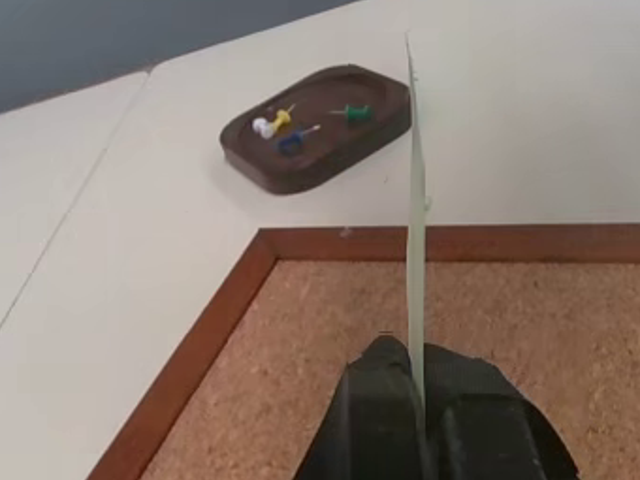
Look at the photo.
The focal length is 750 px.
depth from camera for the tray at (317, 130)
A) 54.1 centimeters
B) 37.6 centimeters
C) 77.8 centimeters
B
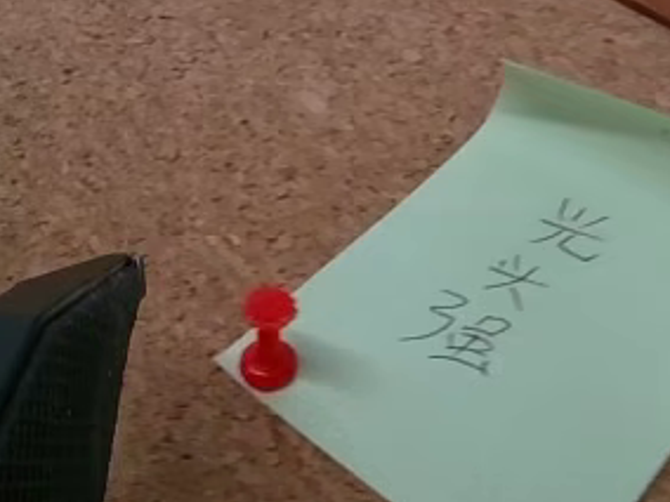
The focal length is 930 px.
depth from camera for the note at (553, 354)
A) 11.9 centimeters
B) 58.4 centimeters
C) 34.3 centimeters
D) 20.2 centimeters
A
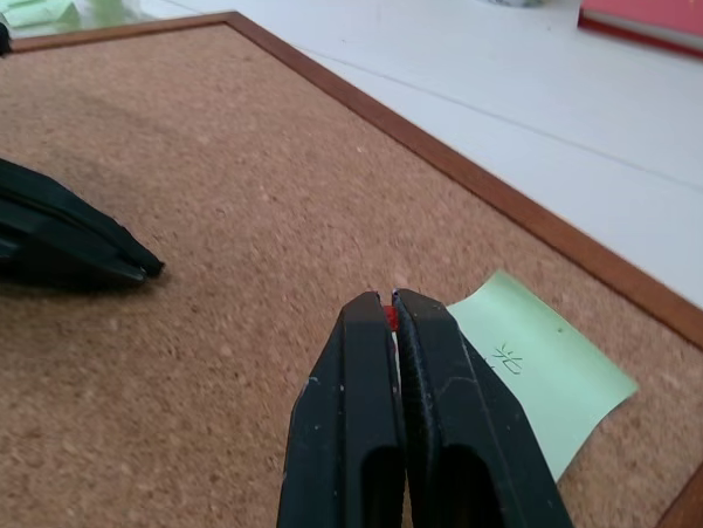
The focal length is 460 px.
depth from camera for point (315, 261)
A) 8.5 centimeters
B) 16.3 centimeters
B
